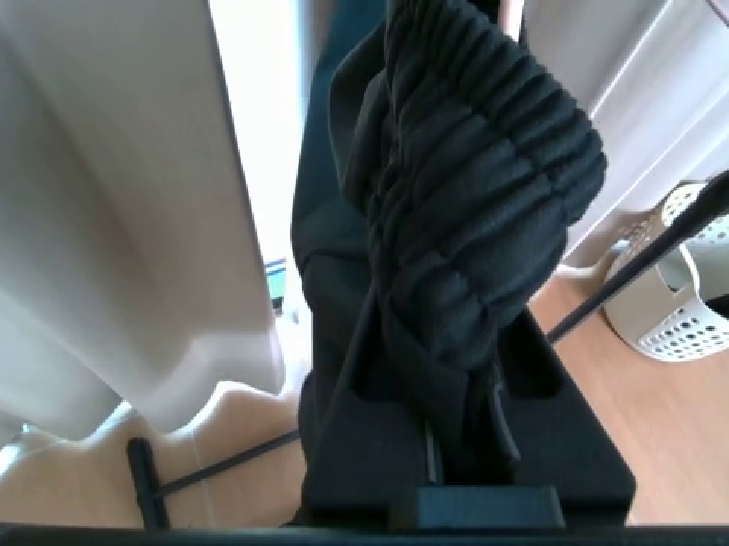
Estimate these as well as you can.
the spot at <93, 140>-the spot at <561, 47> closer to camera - the spot at <93, 140>
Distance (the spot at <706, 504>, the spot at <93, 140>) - 1.361m
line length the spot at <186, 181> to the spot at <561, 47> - 0.445m
